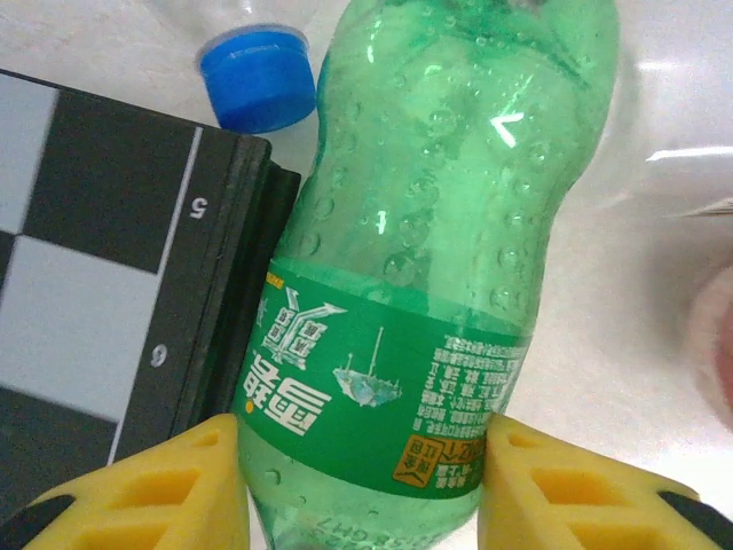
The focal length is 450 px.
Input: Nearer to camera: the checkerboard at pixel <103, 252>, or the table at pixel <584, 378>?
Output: checkerboard
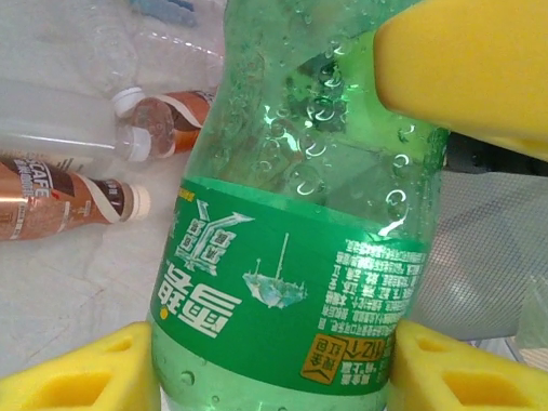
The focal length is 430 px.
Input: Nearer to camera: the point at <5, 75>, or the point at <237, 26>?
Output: point at <237, 26>
